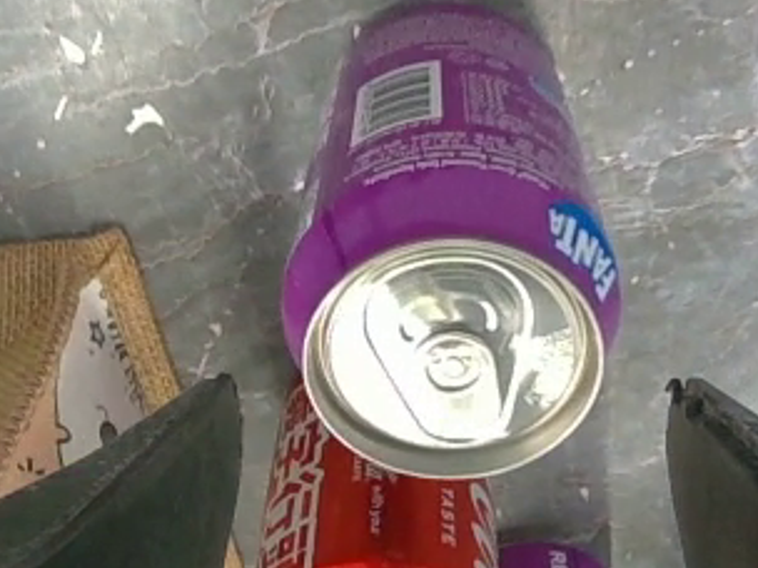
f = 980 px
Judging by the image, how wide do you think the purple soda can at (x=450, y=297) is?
~2.3 inches

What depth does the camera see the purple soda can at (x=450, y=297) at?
~6.6 inches

